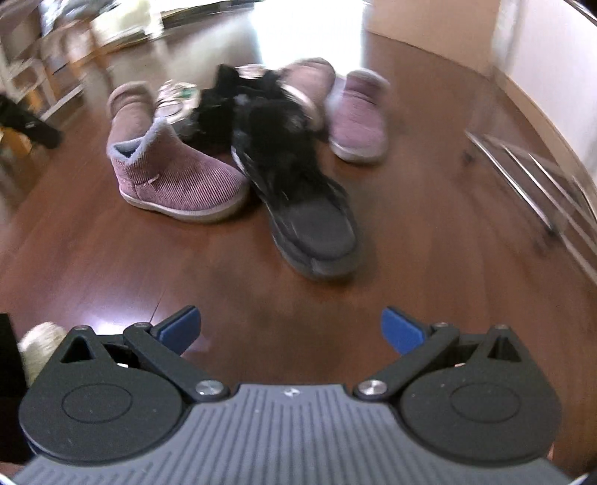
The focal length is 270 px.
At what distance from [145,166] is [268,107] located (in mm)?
207

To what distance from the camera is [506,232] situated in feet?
1.26

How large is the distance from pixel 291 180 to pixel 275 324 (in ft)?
0.56

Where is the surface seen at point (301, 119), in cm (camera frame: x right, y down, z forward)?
(1.1, -14.7, 31.4)

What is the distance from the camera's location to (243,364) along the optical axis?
0.936 ft

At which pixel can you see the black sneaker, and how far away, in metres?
[302,194], 0.336 metres

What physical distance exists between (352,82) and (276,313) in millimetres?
439

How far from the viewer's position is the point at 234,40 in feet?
3.75

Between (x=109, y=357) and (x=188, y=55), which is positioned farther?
(x=188, y=55)

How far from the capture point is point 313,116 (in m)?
0.46

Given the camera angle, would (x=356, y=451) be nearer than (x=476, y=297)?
Yes

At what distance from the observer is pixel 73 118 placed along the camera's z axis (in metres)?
0.76

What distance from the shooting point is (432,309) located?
1.033 feet

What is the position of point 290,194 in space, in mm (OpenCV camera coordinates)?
(-2, -57, 334)

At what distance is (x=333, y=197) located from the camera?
337 millimetres

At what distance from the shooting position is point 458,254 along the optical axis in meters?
0.36

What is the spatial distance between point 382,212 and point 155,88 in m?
0.88

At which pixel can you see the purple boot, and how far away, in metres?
[175,179], 0.383 metres

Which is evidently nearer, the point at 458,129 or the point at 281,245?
the point at 281,245
